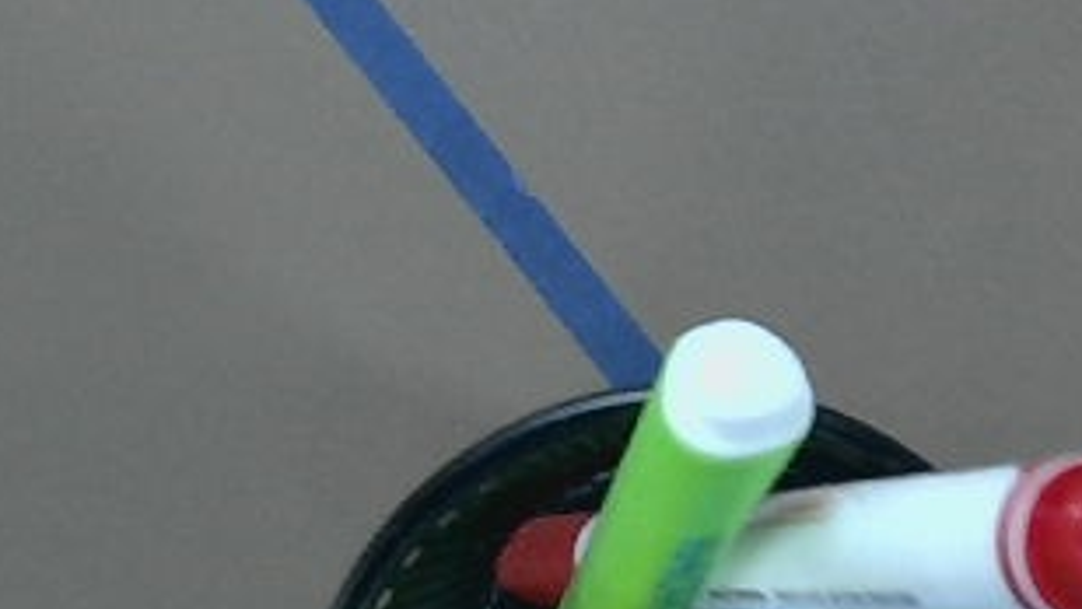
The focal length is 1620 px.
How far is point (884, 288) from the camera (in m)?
0.28
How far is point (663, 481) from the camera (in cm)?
16.0
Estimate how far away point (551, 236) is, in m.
0.28
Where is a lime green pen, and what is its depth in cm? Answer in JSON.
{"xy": [723, 425], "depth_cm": 14.9}
